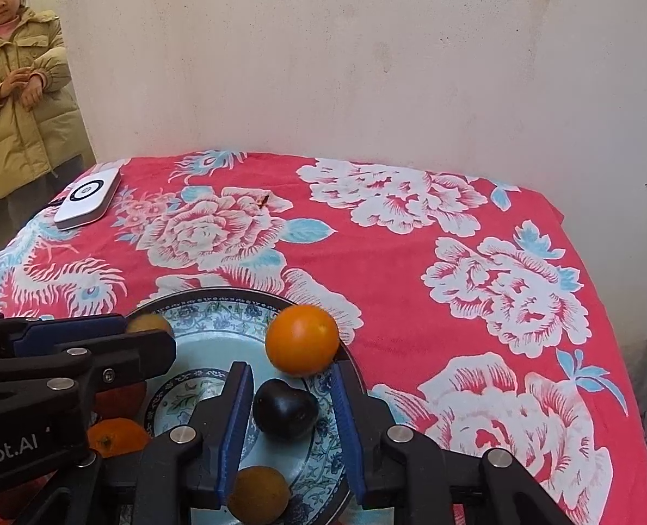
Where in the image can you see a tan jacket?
[16,100]

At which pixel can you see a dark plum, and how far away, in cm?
(284, 410), 11.9 cm

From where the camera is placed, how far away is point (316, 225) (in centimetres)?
25.0

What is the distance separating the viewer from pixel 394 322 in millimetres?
182

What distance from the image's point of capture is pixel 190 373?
0.492ft

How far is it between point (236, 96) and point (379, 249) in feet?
0.71

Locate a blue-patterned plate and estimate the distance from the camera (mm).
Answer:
(207,355), 158 mm

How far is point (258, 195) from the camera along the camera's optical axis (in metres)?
0.28

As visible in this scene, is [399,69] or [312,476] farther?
[399,69]

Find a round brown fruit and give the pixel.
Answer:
[147,324]

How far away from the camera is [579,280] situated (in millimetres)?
211

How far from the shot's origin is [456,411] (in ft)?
0.46

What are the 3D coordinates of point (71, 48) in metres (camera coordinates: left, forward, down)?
(0.296, 0.255, -0.273)

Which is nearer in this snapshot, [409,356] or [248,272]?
[409,356]

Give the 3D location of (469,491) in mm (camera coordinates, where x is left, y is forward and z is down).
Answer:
(-37, 61, 53)

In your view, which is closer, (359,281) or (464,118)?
(359,281)

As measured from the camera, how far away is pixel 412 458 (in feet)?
0.22

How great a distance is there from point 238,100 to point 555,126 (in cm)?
32.3

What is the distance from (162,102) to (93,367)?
330 mm

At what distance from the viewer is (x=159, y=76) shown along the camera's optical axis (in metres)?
0.29

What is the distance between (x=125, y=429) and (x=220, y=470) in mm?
66
